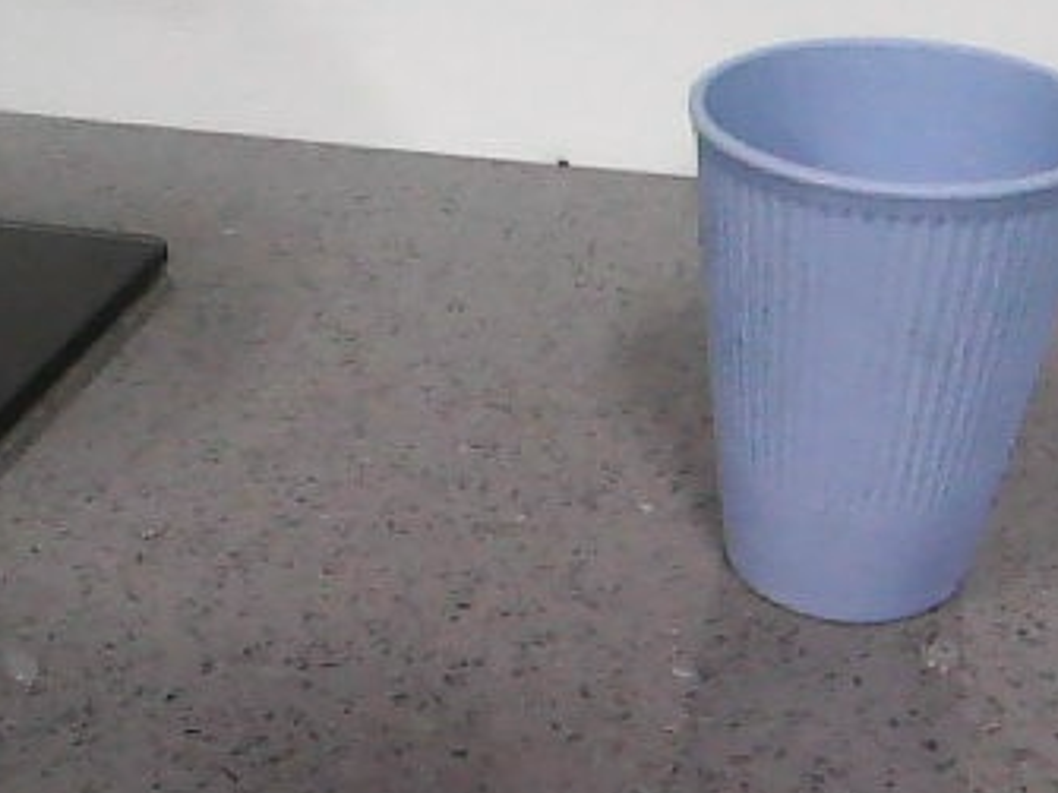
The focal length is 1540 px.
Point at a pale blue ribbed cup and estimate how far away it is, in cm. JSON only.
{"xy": [898, 191], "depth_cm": 26.2}
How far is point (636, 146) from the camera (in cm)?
54.4
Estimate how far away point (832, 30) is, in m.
0.51
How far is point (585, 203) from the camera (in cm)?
51.7
